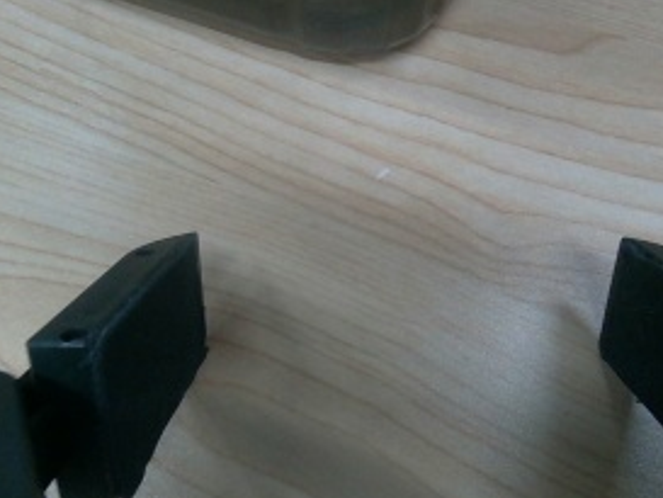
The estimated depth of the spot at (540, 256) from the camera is 0.109 m.
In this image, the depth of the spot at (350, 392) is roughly 0.098 m.
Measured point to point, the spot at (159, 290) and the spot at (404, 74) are 0.089 m apart.
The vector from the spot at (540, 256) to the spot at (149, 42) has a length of 0.114 m.
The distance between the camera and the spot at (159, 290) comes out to 0.075 m.
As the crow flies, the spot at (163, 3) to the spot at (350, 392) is 0.119 m.
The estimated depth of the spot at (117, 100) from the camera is 0.134 m.
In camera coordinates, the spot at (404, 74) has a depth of 0.134 m.
